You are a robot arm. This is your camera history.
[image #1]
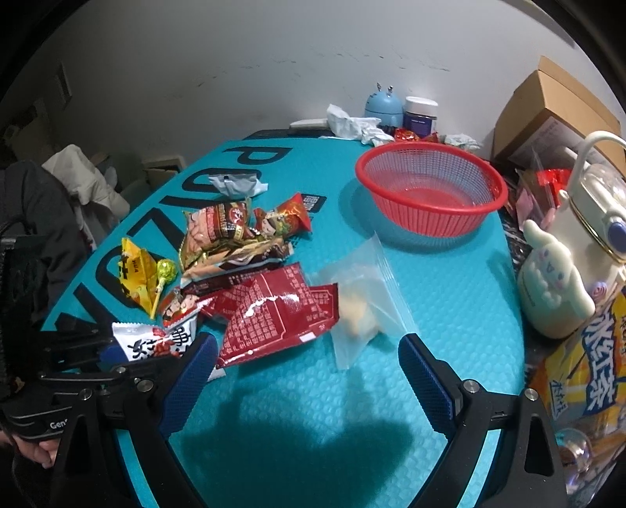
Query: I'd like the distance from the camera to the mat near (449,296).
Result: 18.6 centimeters
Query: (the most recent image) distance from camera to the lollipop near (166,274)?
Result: 22.6 centimeters
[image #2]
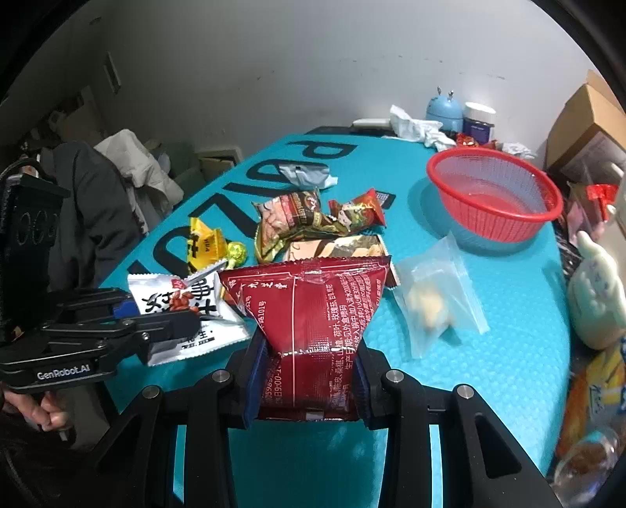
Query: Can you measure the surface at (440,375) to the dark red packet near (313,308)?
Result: 12.0 centimeters
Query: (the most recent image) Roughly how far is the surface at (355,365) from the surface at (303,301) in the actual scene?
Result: 3.6 centimeters
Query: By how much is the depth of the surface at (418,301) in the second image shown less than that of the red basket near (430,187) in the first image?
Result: 12.9 centimeters
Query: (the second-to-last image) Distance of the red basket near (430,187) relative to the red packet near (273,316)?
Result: 29.0 centimeters
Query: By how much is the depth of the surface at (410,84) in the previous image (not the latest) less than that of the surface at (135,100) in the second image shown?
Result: 68.5 centimeters
